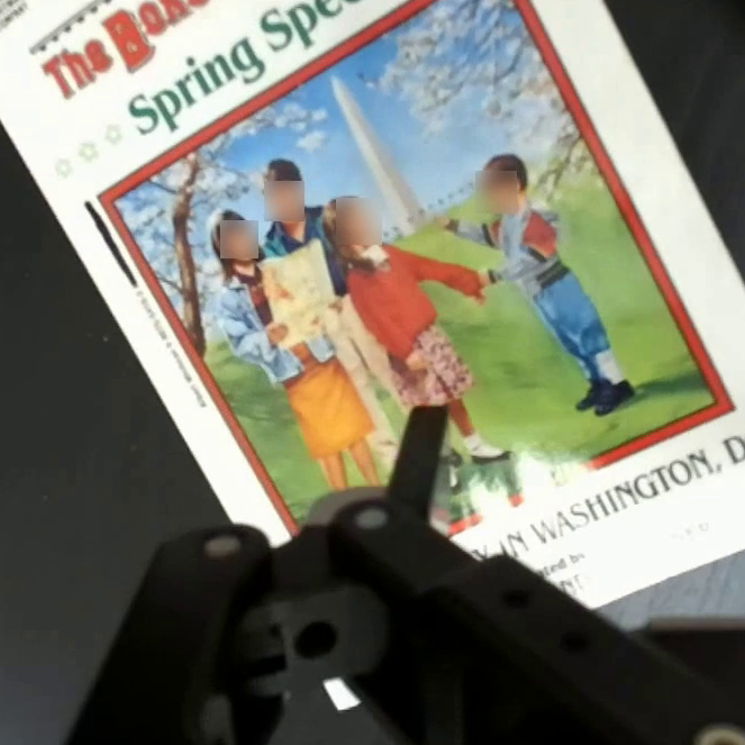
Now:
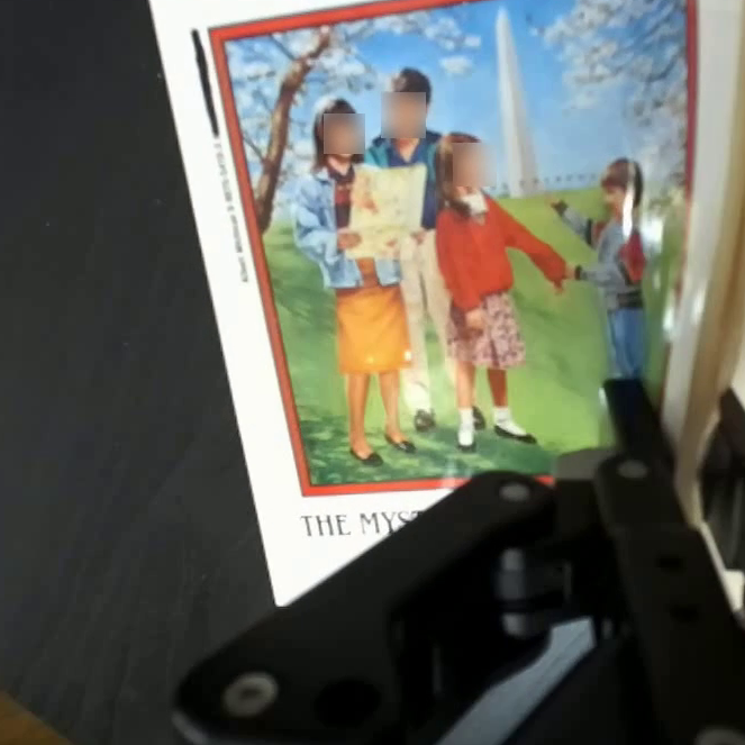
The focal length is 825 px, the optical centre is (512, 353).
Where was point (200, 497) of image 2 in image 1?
hidden
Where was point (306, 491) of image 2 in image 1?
hidden
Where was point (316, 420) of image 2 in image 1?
hidden
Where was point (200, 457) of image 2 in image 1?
hidden
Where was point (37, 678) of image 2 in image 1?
out of view
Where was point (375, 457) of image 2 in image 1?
hidden
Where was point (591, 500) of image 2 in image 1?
on the gripper
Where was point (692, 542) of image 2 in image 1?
on the gripper
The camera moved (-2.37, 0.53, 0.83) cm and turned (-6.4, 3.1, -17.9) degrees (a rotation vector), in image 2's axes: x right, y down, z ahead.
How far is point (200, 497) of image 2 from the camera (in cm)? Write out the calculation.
Match in image 1: hidden, so can't triangulate
Depth by eye ≈ 21.9 cm
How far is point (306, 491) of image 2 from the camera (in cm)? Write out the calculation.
Match in image 1: hidden, so can't triangulate
Depth by eye ≈ 21.3 cm
